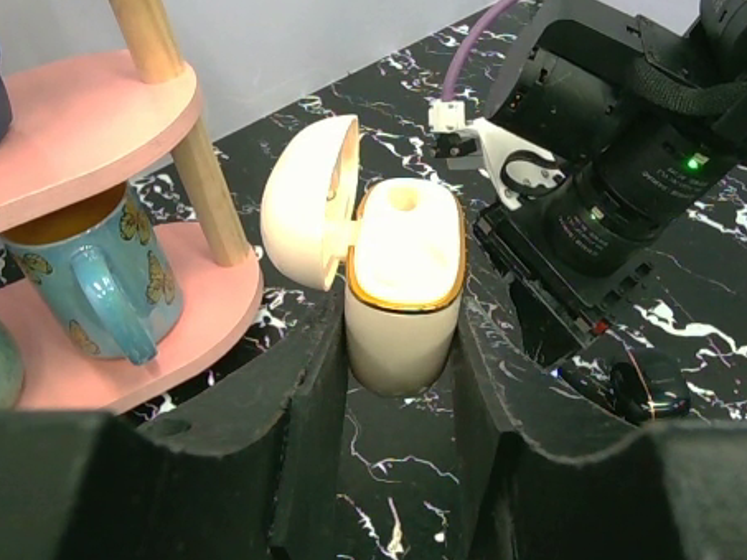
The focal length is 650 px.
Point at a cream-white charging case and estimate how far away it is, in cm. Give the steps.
Location: (401, 249)
Edge pixels: (295, 135), (449, 347)
Span in pixels = √((449 - 295)² + (347 - 135)²) = 262 px
Real span ≈ 5.3 cm
Depth = focal length · real span / span in pixels = 650 · 5.3 / 262 = 13.1 cm
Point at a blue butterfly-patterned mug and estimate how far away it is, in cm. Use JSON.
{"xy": [91, 256], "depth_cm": 39.0}
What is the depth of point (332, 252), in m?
0.123
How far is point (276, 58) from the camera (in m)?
0.747
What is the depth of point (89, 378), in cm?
45.2
